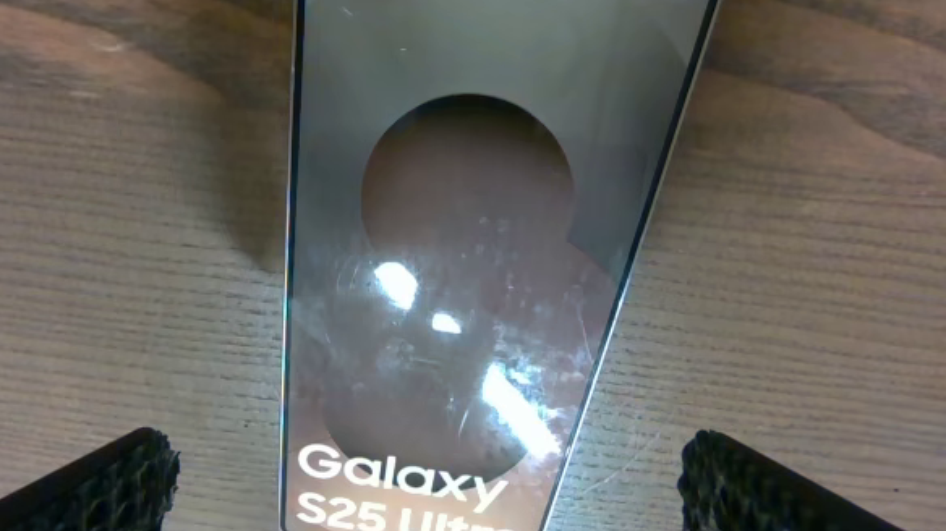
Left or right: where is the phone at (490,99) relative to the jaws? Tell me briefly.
Confirmed: right.
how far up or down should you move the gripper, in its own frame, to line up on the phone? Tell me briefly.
5.8cm up in the wrist view.
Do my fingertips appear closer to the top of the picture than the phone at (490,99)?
No.
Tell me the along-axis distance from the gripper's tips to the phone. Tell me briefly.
Looks like 3.6cm.
